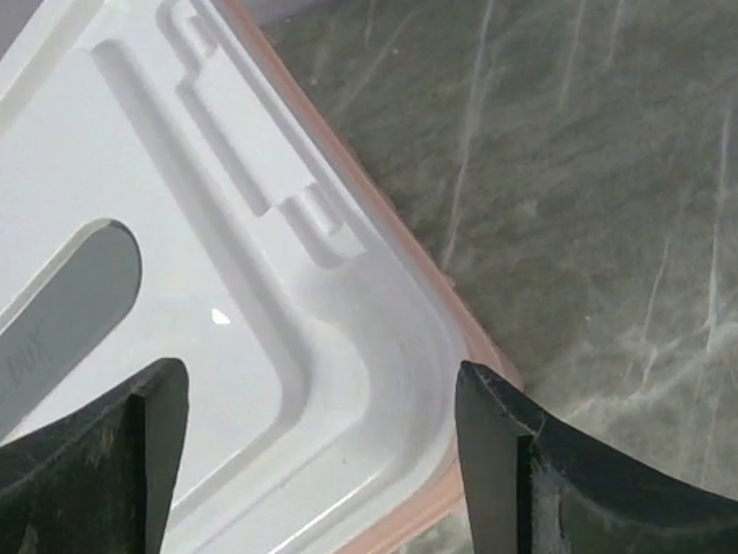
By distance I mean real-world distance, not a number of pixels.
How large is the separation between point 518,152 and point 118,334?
0.202 meters

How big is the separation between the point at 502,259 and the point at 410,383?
169 mm

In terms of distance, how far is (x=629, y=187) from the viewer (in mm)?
310

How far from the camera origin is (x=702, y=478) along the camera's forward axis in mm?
284

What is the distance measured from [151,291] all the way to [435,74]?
0.204 metres

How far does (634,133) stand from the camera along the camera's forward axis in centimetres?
31.2

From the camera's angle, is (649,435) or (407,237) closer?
(407,237)

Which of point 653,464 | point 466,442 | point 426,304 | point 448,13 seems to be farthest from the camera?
point 448,13

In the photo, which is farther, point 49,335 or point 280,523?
point 49,335

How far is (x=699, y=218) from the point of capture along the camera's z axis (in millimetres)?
297

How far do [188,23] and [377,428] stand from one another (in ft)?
0.451

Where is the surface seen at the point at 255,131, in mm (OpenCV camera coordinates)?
(-33, -42, 205)

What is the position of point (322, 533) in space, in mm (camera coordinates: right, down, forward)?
(-12, 65, 177)

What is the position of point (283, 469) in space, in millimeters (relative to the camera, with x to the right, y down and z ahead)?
(-23, 51, 184)

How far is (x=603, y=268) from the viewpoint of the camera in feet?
1.021

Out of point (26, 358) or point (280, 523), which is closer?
point (280, 523)

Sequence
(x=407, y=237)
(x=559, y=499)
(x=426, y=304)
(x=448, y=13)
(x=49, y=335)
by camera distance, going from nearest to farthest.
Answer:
1. (x=559, y=499)
2. (x=426, y=304)
3. (x=407, y=237)
4. (x=49, y=335)
5. (x=448, y=13)

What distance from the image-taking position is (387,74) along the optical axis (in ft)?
1.212

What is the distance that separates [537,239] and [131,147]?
18.5 centimetres

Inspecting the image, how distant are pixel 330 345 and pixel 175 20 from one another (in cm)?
11.7

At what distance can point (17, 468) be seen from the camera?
0.288 feet

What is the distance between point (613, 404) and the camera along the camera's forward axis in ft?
0.992

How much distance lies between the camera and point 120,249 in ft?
0.727
